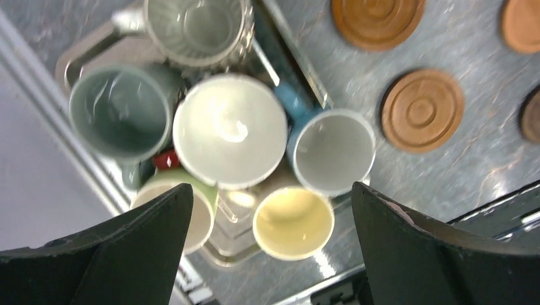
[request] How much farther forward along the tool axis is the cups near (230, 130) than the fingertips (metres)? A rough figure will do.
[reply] 0.15 metres
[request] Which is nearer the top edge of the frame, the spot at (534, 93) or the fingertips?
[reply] the spot at (534, 93)
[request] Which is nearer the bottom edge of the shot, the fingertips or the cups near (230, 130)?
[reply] the fingertips
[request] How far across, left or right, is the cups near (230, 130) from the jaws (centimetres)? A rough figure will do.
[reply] 5 centimetres to the left
